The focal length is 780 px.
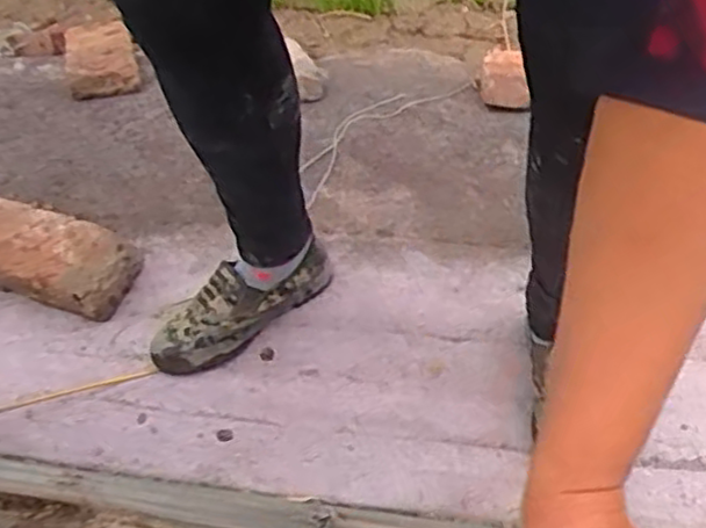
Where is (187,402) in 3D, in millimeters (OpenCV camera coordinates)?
(-183, 154, 883)

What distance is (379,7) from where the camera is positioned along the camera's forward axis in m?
1.77

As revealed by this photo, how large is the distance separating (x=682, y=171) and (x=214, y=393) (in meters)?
0.68

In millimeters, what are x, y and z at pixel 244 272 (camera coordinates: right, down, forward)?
(-124, 10, 921)

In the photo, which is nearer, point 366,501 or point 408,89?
point 366,501

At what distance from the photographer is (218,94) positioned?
70.3 cm

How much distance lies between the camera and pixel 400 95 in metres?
1.25

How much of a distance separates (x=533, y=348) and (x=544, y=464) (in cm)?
53.2

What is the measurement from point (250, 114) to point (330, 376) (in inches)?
12.44

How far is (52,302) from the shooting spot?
3.409 feet

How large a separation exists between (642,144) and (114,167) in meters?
1.00

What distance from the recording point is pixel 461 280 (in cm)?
95.7

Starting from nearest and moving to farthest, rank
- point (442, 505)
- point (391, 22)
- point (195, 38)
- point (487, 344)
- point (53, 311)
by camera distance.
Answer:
point (195, 38) → point (442, 505) → point (487, 344) → point (53, 311) → point (391, 22)

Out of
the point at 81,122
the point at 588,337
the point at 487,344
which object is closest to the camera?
the point at 588,337

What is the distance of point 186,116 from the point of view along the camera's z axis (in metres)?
0.75

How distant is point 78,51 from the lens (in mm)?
1383

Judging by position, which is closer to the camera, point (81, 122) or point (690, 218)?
point (690, 218)

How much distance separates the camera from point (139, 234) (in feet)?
3.58

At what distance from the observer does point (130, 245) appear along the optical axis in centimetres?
106.5

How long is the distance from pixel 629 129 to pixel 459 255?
0.68m

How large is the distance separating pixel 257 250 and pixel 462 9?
3.510 feet

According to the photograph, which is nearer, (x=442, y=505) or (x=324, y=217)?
(x=442, y=505)

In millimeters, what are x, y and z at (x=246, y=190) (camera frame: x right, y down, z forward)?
(-112, -77, 850)
